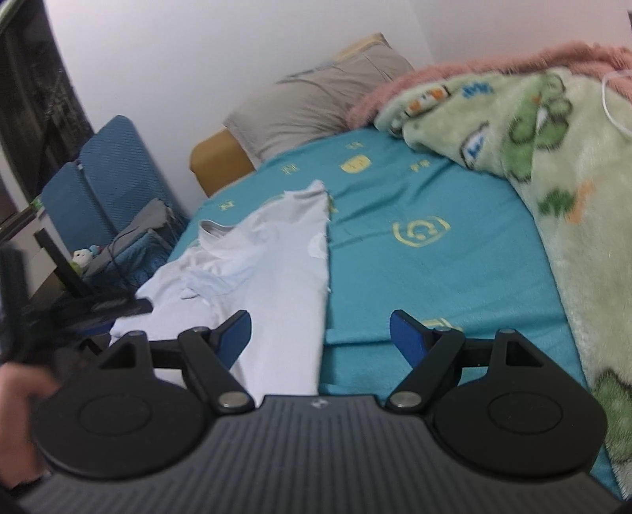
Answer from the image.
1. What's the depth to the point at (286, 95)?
approx. 35 inches
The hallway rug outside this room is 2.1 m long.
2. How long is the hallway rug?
The hallway rug is 2.1 m long.
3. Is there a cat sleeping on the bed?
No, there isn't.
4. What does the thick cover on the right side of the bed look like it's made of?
It looks like it's made of soft, fuzzy fleece or plush fabric.
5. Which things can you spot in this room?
I can see a bed with a patterned sheet, a pillow, fleecy blankets, a white shirt, a blue chair with things piled on it, and part of a hand at the left.
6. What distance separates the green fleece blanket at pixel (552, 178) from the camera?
approx. 9 inches
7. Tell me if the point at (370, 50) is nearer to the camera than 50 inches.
yes
